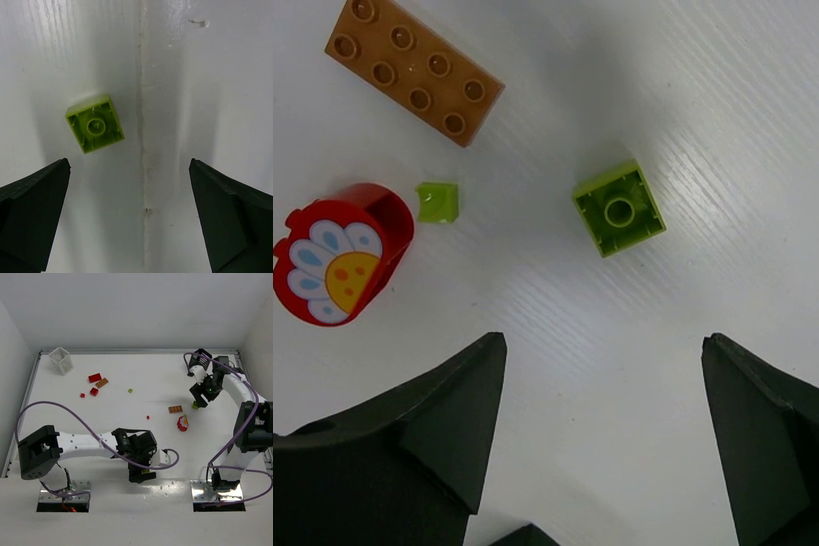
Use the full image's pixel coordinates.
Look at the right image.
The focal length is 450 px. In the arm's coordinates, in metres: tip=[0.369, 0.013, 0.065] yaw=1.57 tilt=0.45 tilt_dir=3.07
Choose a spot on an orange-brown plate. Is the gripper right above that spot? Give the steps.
Orange-brown plate: at (413, 69)
Spot straight below the gripper: (598, 255)
Error right in the image ≈ -0.073 m
Error up in the image ≈ 0.086 m
Image right, in the arm's axes = (cos(yaw), sin(yaw)) = (cos(1.57), sin(1.57)) = (0.001, 1.000)
Image up, in the arm's axes = (-sin(yaw), cos(yaw)) = (-1.000, 0.001)
Move = error right × image right + error up × image up = -0.073 × (0.001, 1.000) + 0.086 × (-1.000, 0.001) = (-0.086, -0.073) m
New position = tip + move = (0.369, 0.013) + (-0.086, -0.073) = (0.283, -0.060) m
Length of the move = √((-0.086)² + (-0.073)²) = 0.113 m
Lined up (within 0.02 m)? 0.113 ≥ 0.02, so no
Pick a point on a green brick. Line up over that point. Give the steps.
Green brick: at (620, 208)
Spot straight below the gripper: (598, 255)
Error right in the image ≈ 0.010 m
Error up in the image ≈ 0.028 m
Image right, in the arm's axes = (cos(yaw), sin(yaw)) = (cos(1.57), sin(1.57)) = (0.001, 1.000)
Image up, in the arm's axes = (-sin(yaw), cos(yaw)) = (-1.000, 0.001)
Move = error right × image right + error up × image up = 0.010 × (0.001, 1.000) + 0.028 × (-1.000, 0.001) = (-0.028, 0.010) m
New position = tip + move = (0.369, 0.013) + (-0.028, 0.010) = (0.341, 0.023) m
Length of the move = √((-0.028)² + 0.010²) = 0.030 m
Lined up before moving (within 0.02 m)? 0.030 ≥ 0.02, so no
